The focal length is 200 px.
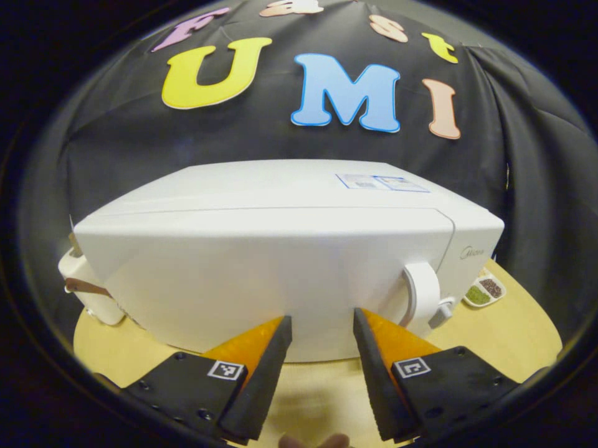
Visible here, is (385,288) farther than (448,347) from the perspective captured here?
No

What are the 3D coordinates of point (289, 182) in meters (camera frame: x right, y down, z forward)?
(-0.009, -0.046, 0.189)

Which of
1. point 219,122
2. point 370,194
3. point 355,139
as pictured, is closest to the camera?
point 370,194

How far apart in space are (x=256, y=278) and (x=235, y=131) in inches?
21.22

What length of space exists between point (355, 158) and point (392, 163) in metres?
0.139

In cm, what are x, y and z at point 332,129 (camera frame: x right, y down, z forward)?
(9.6, -33.4, 54.8)

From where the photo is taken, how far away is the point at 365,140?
568mm

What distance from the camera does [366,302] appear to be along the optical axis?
0.450 ft

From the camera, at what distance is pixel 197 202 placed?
0.463 feet

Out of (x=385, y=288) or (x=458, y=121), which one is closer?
(x=385, y=288)

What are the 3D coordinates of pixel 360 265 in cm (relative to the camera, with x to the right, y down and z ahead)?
(3.9, 3.0, 11.8)

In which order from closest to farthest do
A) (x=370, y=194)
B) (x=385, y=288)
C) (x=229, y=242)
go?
1. (x=229, y=242)
2. (x=385, y=288)
3. (x=370, y=194)

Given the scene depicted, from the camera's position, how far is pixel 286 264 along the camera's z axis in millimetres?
116

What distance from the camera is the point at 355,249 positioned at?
112 millimetres

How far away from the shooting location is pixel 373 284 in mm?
127

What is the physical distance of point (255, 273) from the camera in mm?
119

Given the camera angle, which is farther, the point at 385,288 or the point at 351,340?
the point at 351,340

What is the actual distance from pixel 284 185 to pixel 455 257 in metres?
0.163

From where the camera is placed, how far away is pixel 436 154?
1.926ft

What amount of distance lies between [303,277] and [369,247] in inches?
1.81

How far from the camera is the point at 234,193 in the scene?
158 millimetres

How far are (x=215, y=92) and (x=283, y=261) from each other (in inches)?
24.17

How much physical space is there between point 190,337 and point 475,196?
1.106 m
